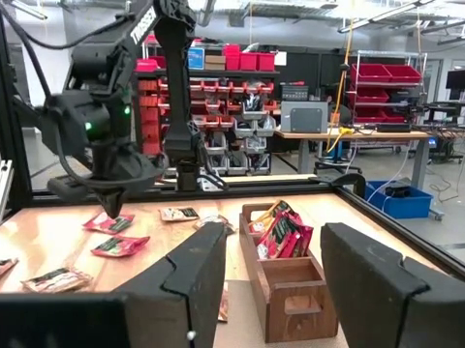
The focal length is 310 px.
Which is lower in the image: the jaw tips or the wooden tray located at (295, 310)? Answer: The wooden tray located at (295, 310).
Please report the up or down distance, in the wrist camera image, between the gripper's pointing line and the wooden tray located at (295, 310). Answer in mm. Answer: Down by 196 millimeters.
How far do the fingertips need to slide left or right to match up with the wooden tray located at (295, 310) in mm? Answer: Right by 46 millimeters.
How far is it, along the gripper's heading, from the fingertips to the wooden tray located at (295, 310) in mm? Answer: Approx. 164 millimeters.
